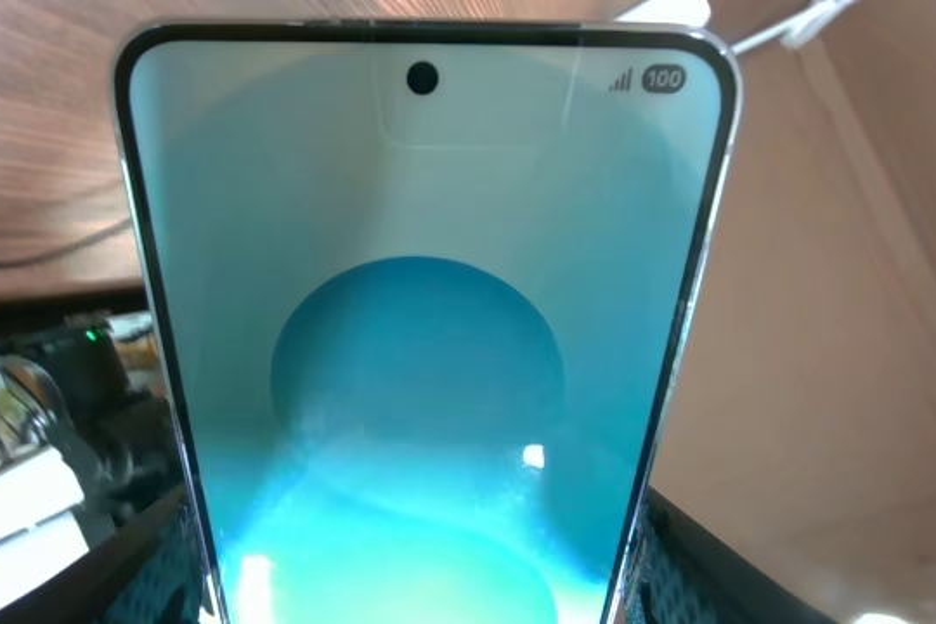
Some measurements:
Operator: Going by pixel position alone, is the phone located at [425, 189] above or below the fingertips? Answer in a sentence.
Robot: In the photo, the phone located at [425, 189] is above the fingertips.
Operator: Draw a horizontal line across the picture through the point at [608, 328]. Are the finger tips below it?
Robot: Yes.
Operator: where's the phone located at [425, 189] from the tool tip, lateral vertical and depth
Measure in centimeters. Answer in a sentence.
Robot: It needs 0.2 centimeters to the right, 5.6 centimeters up and 0.3 centimeters back.
